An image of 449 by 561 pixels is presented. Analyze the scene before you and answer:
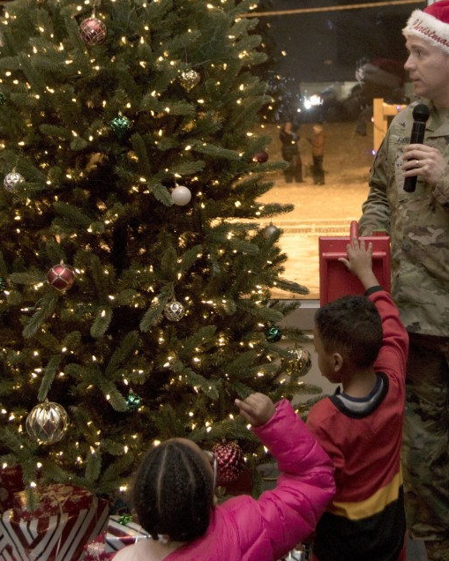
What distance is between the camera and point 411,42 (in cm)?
265

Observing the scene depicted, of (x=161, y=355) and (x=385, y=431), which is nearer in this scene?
(x=385, y=431)

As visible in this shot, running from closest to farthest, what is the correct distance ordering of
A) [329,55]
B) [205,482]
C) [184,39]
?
[205,482] < [184,39] < [329,55]

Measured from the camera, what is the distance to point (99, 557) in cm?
255

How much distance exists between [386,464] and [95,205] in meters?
1.34

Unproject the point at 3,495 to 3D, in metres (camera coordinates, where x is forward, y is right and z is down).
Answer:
(3.02, -0.80, 0.77)

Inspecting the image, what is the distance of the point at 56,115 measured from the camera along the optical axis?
2.82 metres

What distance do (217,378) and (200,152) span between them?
0.76 metres

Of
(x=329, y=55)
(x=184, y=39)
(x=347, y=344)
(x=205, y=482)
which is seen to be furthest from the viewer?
(x=329, y=55)

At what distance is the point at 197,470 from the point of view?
5.28 ft

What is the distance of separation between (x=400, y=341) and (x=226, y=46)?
1195 mm

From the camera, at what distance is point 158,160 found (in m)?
2.81

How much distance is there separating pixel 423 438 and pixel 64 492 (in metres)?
1.24

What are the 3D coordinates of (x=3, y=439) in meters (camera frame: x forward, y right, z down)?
(2.73, -0.72, 0.52)

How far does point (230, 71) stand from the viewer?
2911 millimetres

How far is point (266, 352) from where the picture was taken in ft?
9.86

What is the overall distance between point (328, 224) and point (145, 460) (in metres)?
3.19

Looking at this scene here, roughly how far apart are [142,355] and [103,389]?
0.21m

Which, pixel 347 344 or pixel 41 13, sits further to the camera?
pixel 41 13

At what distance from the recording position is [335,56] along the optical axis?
4.53 m

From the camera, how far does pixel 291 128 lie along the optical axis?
15.2ft

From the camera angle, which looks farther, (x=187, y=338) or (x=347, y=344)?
(x=187, y=338)

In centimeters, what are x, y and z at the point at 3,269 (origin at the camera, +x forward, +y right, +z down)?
(278, -73, -4)
